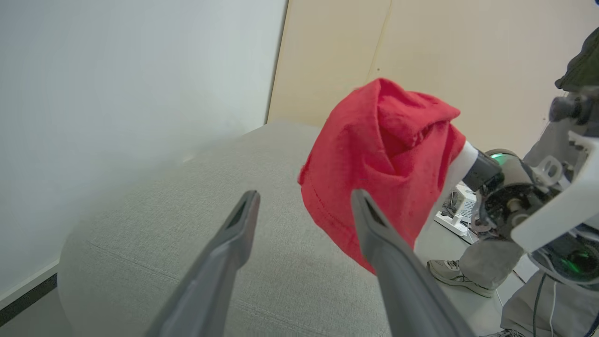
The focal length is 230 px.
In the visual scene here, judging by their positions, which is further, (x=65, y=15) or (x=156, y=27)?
(x=156, y=27)

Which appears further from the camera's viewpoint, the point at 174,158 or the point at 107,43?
the point at 174,158

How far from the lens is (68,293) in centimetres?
33.3

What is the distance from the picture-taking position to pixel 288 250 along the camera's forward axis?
0.37 m

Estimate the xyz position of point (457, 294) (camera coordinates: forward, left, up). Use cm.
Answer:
(83.7, -59.7, -43.8)

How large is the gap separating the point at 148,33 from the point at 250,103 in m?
0.70

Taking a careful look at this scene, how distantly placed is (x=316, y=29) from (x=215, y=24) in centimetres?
68.0

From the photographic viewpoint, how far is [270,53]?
1311 millimetres

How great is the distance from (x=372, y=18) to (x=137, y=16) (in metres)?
1.14

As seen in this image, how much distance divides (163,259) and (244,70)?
1.01 metres

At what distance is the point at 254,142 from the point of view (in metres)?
0.69

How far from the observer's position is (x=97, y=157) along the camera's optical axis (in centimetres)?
55.9

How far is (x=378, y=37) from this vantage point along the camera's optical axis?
1240 mm

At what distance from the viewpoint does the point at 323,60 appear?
133.0cm

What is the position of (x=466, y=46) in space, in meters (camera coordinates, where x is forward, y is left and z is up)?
(1.193, -0.903, 0.722)

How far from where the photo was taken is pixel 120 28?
1.667ft

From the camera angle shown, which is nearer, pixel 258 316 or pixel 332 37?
pixel 258 316

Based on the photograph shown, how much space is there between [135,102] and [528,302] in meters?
1.20

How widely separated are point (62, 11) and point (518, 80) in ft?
5.96

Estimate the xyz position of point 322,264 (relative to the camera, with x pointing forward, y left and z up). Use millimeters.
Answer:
(361, -36, -136)

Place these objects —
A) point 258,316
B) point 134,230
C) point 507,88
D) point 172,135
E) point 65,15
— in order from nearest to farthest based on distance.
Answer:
point 258,316 → point 134,230 → point 65,15 → point 172,135 → point 507,88

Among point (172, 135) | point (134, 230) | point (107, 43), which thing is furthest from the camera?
point (172, 135)

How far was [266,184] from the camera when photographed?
508 millimetres
